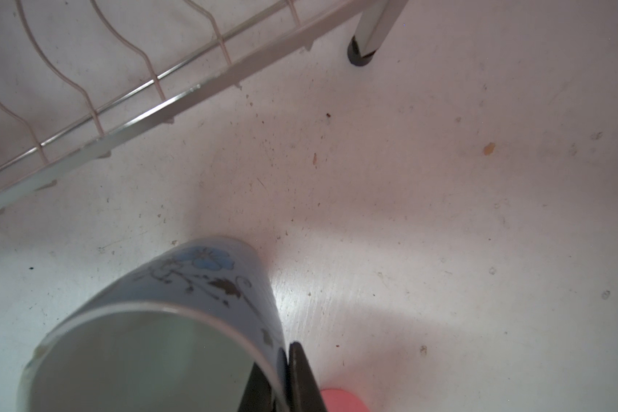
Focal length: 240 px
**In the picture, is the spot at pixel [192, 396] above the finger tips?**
no

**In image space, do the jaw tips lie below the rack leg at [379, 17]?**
yes

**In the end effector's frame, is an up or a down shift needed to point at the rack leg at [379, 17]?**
up

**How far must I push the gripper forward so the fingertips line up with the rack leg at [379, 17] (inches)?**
2.8 inches

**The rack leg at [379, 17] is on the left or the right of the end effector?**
right

